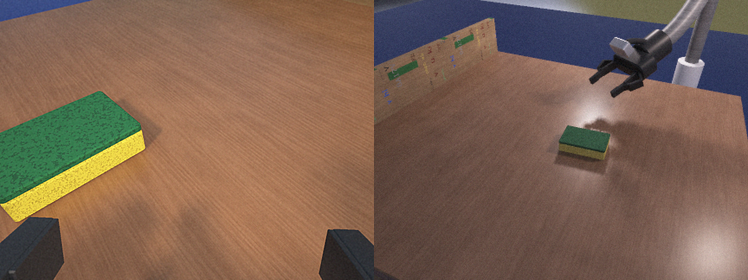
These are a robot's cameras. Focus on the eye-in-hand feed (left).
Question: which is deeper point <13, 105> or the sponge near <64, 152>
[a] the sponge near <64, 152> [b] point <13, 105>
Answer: b

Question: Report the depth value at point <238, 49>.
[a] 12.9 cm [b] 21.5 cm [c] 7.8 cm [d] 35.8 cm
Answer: d

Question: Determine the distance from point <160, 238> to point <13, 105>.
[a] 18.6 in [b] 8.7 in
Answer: b

